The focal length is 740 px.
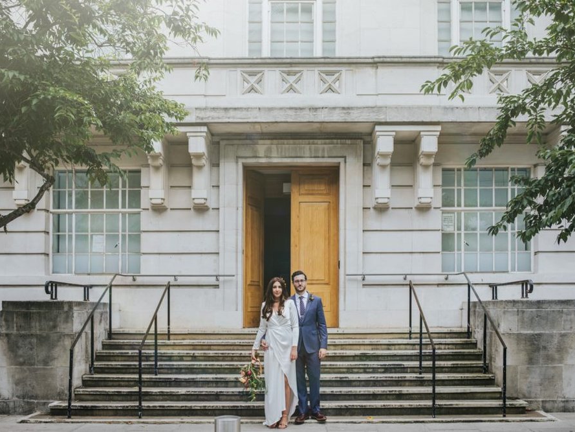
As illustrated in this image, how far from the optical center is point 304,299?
1050 cm

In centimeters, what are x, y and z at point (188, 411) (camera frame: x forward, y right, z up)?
(1077, -144, -284)

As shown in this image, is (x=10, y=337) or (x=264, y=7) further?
(x=264, y=7)

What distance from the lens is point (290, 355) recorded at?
10165mm

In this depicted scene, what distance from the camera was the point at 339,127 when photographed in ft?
45.5

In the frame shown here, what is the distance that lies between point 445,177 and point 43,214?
785cm

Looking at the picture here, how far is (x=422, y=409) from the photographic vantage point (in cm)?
1082

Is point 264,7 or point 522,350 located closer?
point 522,350

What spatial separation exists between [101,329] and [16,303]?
1.73 metres

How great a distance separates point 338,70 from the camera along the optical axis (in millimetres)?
13853

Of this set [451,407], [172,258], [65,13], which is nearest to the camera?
[65,13]

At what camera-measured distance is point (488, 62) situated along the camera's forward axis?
10393 millimetres

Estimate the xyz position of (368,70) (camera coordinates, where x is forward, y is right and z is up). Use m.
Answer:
(13.86, 1.52, 2.70)

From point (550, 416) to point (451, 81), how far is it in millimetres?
6113

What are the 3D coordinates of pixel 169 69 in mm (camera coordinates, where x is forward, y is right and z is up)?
(11484, -1824, 2265)

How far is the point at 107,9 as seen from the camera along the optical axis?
965 cm

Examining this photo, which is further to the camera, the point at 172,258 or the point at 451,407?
the point at 172,258

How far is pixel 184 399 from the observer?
11197mm

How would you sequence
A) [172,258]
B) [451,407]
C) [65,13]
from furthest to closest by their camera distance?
[172,258] → [451,407] → [65,13]

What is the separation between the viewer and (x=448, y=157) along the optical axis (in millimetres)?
14381

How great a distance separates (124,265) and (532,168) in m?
8.18

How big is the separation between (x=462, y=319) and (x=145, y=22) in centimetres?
788

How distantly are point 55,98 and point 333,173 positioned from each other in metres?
7.03
